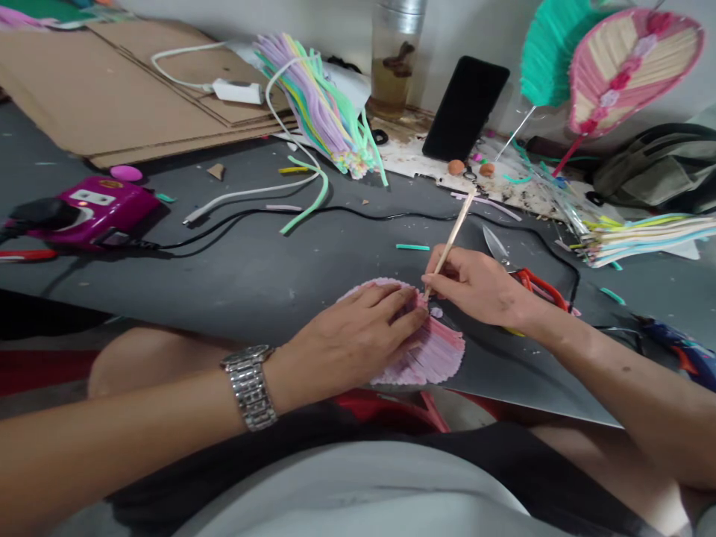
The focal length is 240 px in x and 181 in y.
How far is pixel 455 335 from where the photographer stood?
25.2 cm

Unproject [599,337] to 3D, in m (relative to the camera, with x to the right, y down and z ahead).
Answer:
(0.183, 0.071, 0.150)

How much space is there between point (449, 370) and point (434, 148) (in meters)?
0.426

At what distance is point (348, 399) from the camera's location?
46.0cm

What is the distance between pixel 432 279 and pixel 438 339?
90mm

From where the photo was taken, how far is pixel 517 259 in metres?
0.306

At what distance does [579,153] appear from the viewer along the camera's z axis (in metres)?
0.381

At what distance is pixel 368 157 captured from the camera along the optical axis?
34.4 cm

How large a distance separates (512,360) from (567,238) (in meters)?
0.274

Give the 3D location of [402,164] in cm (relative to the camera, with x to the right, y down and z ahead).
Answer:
(7.5, -22.1, 38.2)

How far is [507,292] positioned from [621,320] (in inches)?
10.26

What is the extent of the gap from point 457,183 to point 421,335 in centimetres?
31.1

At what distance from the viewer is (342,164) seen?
0.362m

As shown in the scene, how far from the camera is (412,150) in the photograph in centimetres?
40.1

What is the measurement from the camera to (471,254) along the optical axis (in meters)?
0.203

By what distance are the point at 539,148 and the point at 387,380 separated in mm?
555

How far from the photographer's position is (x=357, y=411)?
1.379 ft

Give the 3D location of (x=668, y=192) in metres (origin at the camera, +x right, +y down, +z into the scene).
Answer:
(0.465, -0.153, 0.270)
